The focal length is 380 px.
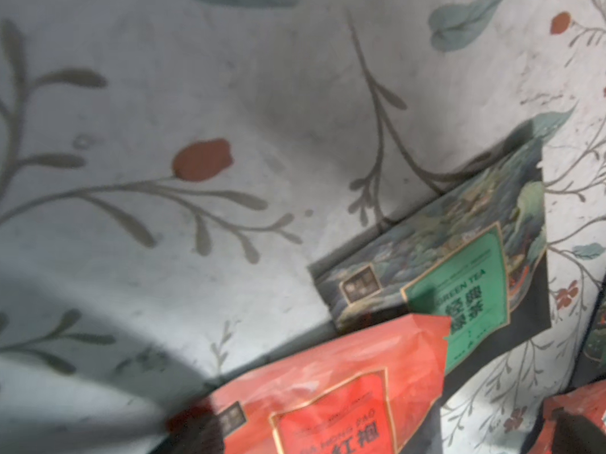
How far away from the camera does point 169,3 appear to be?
68mm

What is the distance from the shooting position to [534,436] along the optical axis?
0.676 feet

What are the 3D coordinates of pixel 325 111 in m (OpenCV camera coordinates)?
(0.006, -0.024, 0.084)

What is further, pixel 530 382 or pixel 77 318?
pixel 530 382

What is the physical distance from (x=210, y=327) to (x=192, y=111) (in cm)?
4.7

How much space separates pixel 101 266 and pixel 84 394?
0.097 feet

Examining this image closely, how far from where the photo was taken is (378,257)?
104 mm

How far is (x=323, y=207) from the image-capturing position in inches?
3.69

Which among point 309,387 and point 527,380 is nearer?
point 309,387

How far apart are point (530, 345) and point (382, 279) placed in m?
0.106

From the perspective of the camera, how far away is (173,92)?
2.92 inches

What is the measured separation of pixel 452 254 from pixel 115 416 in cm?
9.3

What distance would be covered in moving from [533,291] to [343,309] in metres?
0.081

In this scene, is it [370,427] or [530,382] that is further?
[530,382]

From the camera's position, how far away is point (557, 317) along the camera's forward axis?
0.160 metres

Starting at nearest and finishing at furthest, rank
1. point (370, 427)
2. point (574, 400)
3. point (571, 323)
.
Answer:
point (370, 427) < point (571, 323) < point (574, 400)

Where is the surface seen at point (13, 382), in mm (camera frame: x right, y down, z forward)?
(-54, 28, 88)

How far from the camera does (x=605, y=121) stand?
11.7cm

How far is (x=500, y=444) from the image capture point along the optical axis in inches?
7.54

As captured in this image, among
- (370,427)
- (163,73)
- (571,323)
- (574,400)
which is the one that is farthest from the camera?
(574,400)

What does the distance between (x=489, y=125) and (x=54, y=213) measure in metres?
0.101

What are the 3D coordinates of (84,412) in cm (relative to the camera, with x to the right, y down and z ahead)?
(-4.6, 3.8, 9.6)

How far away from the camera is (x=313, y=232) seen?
0.314 feet
